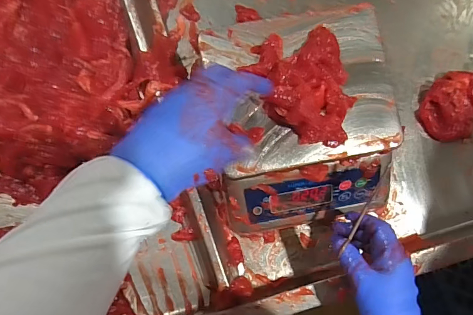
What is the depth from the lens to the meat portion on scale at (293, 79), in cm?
41.0
